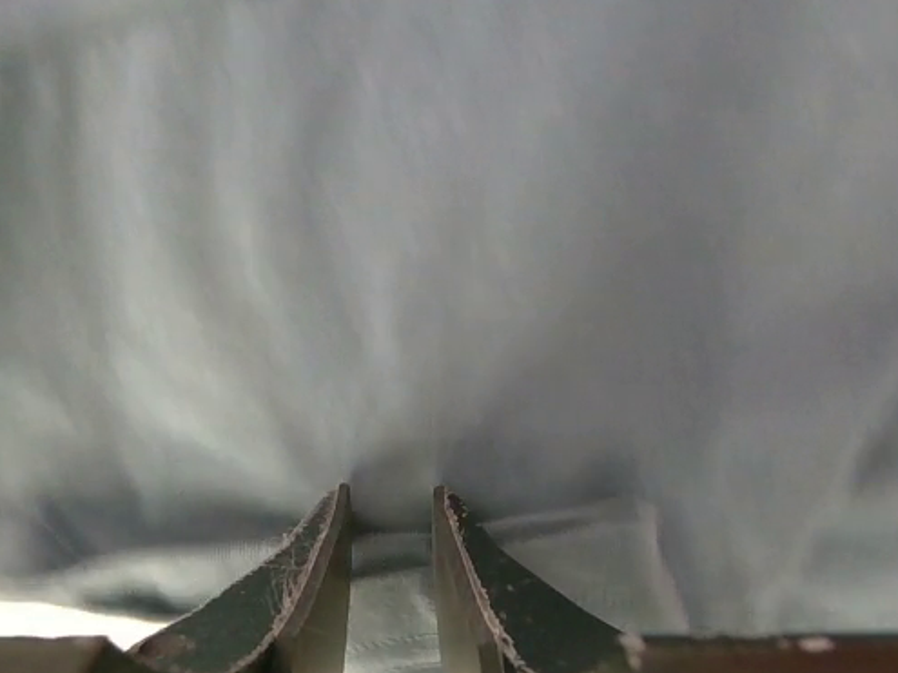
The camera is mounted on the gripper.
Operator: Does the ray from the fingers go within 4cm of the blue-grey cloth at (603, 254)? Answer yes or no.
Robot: no
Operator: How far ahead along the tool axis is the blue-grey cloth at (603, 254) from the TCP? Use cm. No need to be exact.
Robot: Roughly 2cm ahead of the tips.
